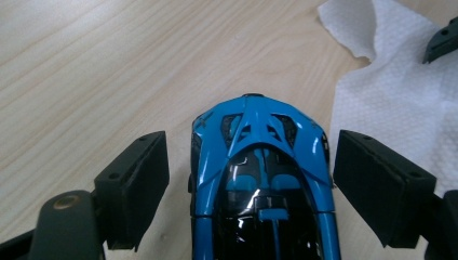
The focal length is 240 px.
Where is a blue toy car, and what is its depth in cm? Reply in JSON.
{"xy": [259, 185], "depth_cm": 10.4}
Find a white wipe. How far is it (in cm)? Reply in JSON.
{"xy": [396, 100], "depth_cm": 15.1}
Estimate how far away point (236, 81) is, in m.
0.148
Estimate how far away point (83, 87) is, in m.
0.138
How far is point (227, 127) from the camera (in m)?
0.116
